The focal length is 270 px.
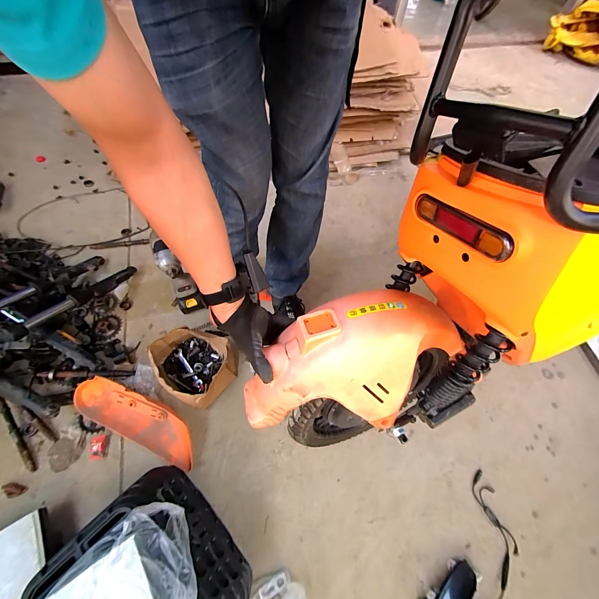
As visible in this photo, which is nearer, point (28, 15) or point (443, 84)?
point (28, 15)

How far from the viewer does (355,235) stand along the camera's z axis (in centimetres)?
106.2

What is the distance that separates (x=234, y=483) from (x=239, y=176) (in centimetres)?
67.9

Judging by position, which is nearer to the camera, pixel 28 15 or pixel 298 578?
pixel 28 15

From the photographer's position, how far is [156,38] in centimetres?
33.0

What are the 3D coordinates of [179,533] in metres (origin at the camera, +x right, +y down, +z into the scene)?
(-0.208, 0.402, 0.459)

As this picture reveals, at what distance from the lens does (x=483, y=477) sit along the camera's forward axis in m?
0.675

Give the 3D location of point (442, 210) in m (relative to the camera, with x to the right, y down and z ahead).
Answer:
(0.190, -0.118, 0.353)

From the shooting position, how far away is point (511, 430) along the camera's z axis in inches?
29.23

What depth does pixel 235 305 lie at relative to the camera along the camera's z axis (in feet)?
1.371

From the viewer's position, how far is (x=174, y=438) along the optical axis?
66.9 centimetres

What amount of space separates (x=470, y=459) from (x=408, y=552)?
0.267m

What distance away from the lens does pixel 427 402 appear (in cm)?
49.1

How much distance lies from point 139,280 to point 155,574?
2.539 feet

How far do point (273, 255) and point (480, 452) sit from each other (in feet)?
2.492

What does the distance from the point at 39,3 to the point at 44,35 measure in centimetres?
1.5

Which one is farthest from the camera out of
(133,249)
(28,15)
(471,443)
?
(133,249)

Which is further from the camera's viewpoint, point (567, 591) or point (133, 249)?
point (133, 249)

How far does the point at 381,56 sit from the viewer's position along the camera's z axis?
3.931 feet

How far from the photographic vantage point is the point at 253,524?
23.88 inches

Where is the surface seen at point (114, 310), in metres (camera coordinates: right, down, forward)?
(-0.588, 0.036, 0.845)

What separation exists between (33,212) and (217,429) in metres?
1.138

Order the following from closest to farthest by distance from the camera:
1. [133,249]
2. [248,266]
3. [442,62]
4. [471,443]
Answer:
[442,62]
[248,266]
[471,443]
[133,249]
